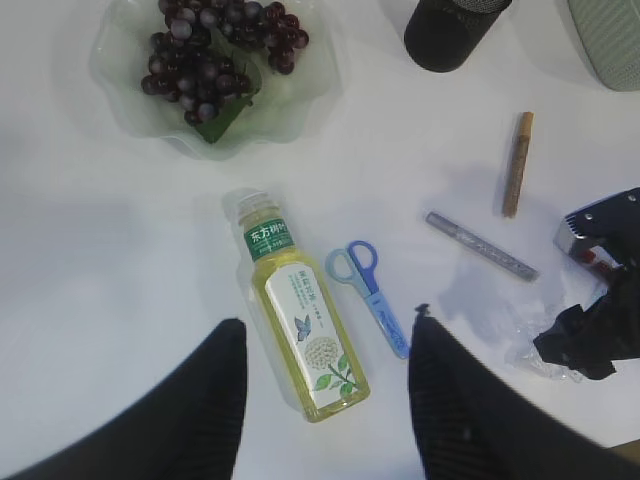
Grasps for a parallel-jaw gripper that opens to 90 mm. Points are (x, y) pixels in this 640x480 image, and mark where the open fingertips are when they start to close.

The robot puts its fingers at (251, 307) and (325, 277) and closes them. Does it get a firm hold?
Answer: Yes

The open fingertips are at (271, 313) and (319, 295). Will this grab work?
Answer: No

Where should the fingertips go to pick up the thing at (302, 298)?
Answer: [[250, 317], [332, 281]]

